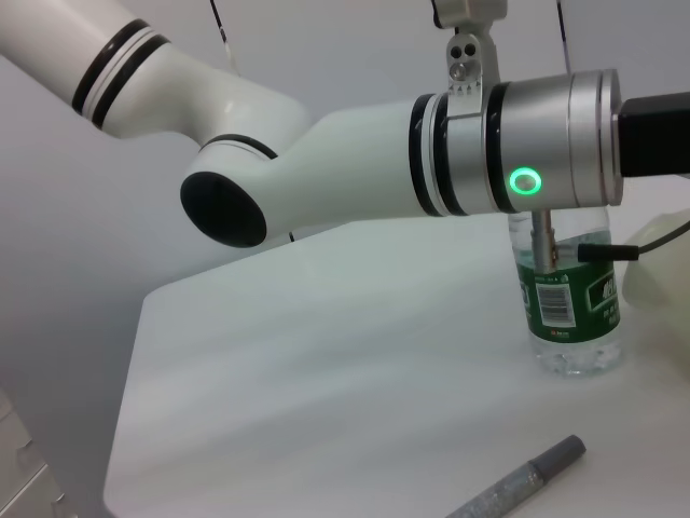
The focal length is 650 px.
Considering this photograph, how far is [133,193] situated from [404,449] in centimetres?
51.8

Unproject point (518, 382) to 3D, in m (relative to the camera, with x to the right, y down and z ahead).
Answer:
(0.113, 0.083, 0.447)

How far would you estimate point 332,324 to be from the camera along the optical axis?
60.0 cm

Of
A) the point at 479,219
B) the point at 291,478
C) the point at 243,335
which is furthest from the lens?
the point at 479,219

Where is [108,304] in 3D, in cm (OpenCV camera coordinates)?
(-30.8, 5.6, 82.8)

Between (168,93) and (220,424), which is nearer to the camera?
(168,93)

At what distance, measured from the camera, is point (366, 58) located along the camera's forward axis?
2.609 ft

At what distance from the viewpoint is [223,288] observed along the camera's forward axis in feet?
2.482

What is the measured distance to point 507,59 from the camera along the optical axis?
0.830m

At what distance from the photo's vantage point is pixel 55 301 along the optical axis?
81.0 cm

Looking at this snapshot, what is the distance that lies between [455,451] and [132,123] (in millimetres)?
274

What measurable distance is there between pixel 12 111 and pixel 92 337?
287mm

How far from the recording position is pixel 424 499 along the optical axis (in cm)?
37.2

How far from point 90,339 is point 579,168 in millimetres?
715

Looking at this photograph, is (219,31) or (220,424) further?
(219,31)

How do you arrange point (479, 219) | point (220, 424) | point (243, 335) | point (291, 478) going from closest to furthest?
point (291, 478) < point (220, 424) < point (243, 335) < point (479, 219)

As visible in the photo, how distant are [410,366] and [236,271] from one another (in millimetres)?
359

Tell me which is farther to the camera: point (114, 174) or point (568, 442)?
point (114, 174)

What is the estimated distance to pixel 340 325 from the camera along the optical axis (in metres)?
0.593

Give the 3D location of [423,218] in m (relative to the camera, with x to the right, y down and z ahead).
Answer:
(0.086, -0.051, 0.792)

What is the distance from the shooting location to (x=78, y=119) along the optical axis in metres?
0.743

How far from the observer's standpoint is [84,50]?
360 millimetres

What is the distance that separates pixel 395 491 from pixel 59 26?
32.1 cm
